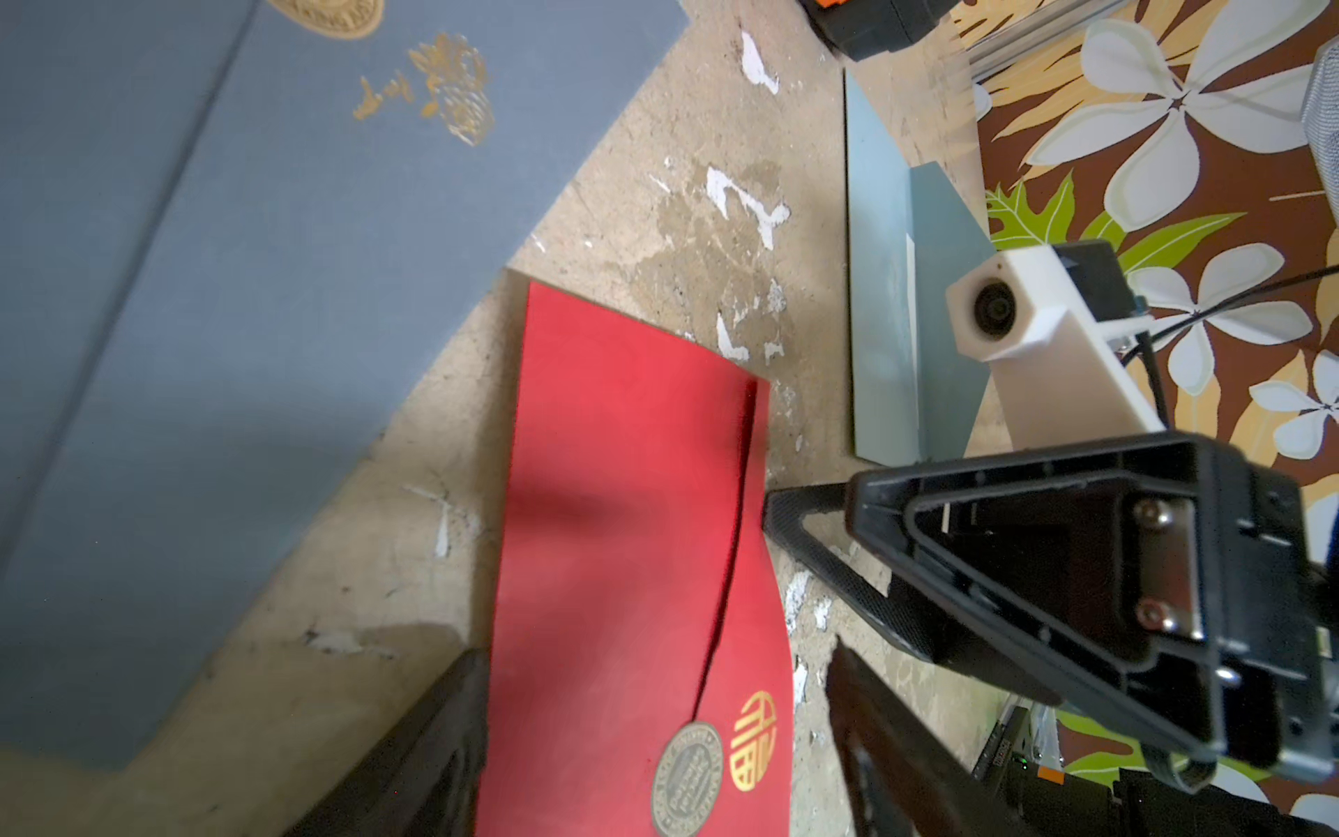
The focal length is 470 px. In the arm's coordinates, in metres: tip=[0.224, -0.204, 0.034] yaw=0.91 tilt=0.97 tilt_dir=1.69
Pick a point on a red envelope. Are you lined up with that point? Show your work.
Red envelope: at (639, 623)
Spot straight below the gripper: (591, 648)
Offset right in the image ≈ 0.015 m
Offset up in the image ≈ 0.003 m
Image right, in the arm's axes = (cos(yaw), sin(yaw)) = (cos(0.91), sin(0.91)) = (0.614, 0.790)
Image up, in the arm's axes = (-sin(yaw), cos(yaw)) = (-0.790, 0.614)
Move = offset right × image right + offset up × image up = 0.015 × (0.614, 0.790) + 0.003 × (-0.790, 0.614) = (0.007, 0.014) m
New position = tip + move = (0.224, -0.204) + (0.007, 0.014) = (0.231, -0.190) m
Length of the move = √(0.007² + 0.014²) = 0.016 m
Lined up (within 0.02 m)? 0.016 < 0.02, so yes
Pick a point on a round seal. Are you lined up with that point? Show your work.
Round seal: at (690, 771)
Spot straight below the gripper: (591, 648)
Offset right in the image ≈ 0.034 m
Offset up in the image ≈ -0.037 m
Image right, in the arm's axes = (cos(yaw), sin(yaw)) = (cos(0.91), sin(0.91)) = (0.614, 0.790)
Image up, in the arm's axes = (-sin(yaw), cos(yaw)) = (-0.790, 0.614)
Move = offset right × image right + offset up × image up = 0.034 × (0.614, 0.790) + (-0.037) × (-0.790, 0.614) = (0.050, 0.004) m
New position = tip + move = (0.224, -0.204) + (0.050, 0.004) = (0.274, -0.200) m
Length of the move = √(0.050² + 0.004²) = 0.050 m
Lined up (within 0.02 m)? 0.050 ≥ 0.02, so no
